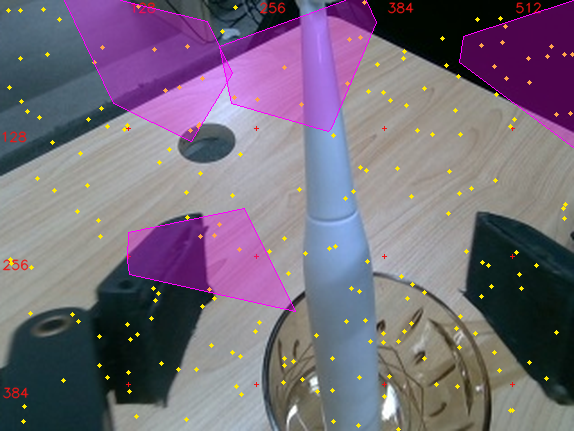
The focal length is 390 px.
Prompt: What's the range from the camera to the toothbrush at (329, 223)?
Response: Looks like 0.115 m.

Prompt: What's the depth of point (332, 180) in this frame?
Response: That's 0.098 m.

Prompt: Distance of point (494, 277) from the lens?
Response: Approximately 0.088 m.

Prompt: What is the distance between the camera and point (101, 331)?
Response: That's 0.067 m.

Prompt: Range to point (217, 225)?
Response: That's 0.290 m.

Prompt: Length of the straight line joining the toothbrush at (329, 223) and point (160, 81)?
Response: My estimate is 1.424 m.

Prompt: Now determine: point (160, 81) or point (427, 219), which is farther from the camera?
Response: That would be point (160, 81).

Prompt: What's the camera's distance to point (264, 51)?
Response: 0.427 m, roughly.

